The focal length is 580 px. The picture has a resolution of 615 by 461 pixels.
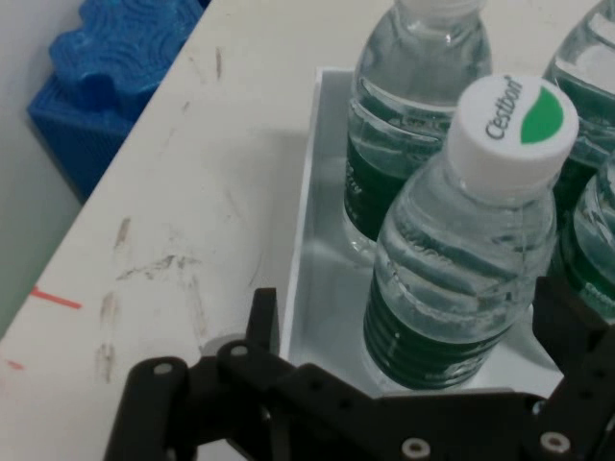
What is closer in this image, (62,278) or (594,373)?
(594,373)

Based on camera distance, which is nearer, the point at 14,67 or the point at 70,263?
the point at 70,263

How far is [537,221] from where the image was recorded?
0.587ft

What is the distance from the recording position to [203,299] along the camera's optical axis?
335mm

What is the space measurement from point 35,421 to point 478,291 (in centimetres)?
23.7

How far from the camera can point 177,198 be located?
37.2cm

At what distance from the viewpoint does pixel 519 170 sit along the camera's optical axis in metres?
0.154

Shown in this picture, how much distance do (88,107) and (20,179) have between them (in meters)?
0.104

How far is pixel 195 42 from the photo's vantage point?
44.4cm

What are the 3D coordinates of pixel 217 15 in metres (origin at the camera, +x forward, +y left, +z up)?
(0.460, 0.071, 0.168)

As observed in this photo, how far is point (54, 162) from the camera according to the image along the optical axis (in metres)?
0.573

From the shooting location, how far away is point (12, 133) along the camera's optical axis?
1.659ft

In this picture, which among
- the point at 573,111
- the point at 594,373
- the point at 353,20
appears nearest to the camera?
the point at 594,373

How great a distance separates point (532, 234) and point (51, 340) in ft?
0.856

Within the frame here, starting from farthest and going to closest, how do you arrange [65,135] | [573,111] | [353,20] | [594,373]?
[65,135] > [353,20] > [573,111] > [594,373]

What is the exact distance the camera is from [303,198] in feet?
0.894

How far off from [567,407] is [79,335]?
28.1 cm

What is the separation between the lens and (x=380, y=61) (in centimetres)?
22.6

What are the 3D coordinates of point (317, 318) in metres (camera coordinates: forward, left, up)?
(0.325, -0.005, -0.050)

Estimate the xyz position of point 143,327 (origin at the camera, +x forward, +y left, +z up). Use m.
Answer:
(0.326, 0.092, -0.054)

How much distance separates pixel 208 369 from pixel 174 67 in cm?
34.0

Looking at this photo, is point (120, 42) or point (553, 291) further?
point (120, 42)

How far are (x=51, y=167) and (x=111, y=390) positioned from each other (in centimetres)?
33.4
